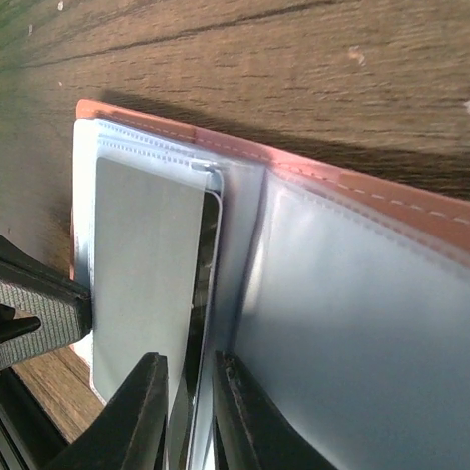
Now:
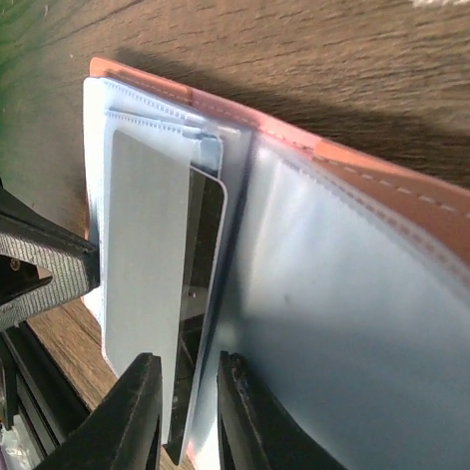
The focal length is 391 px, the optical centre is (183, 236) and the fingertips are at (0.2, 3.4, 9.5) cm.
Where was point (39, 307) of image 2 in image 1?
[24, 355]
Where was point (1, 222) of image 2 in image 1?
out of view
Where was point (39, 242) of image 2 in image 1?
[27, 288]
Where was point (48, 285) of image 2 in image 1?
[35, 332]
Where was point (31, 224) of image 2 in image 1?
[17, 265]
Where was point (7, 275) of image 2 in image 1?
out of view
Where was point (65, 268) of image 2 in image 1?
[55, 316]
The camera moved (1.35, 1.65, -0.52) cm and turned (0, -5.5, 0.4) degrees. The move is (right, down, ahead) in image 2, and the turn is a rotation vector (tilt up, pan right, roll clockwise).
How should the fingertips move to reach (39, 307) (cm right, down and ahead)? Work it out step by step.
Match in image 1: (24, 355)
Lens distortion: small
Without the rotation = (24, 355) rotated by (0, 5.5, -0.4) degrees = (67, 352)
Shift in y = 352 − 307 = 45 px
Pixels from centre = 352 − 236 = 116 px
Depth = (focal length × move down − pixels from centre × move ahead) ÷ shift = (391 × 1.65 − 116 × (-0.52)) ÷ 45 = (645.15 − (-60.32)) ÷ 45 = 705.47 ÷ 45 = 15.7 cm
Right of the camera = (x − centre x) × depth ÷ focal length = (39 − 183) × 15.7 ÷ 391 = -5.8 cm
Down from the camera = (y − centre y) × depth ÷ focal length = (307 − 236) × 15.7 ÷ 391 = 2.9 cm
Offset = (right, down, depth) − fingertips = (-5.8, 2.9, 15.7) − (0.2, 3.4, 9.5) = (-6.0, -0.5, 6.2) cm
Between the fingers? no
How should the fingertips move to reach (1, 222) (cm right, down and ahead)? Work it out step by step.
Match in image 1: out of view, so can't triangulate
Estimated depth ≈ 14.3 cm
Right of the camera = (x − centre x) × depth ÷ focal length = (1 − 183) × 14.3 ÷ 391 = -6.7 cm
Down from the camera = (y − centre y) × depth ÷ focal length = (222 − 236) × 14.3 ÷ 391 = -0.5 cm
Offset = (right, down, depth) − fingertips = (-6.7, -0.5, 14.3) − (0.2, 3.4, 9.5) = (-6.9, -3.9, 4.8) cm
Between the fingers? no
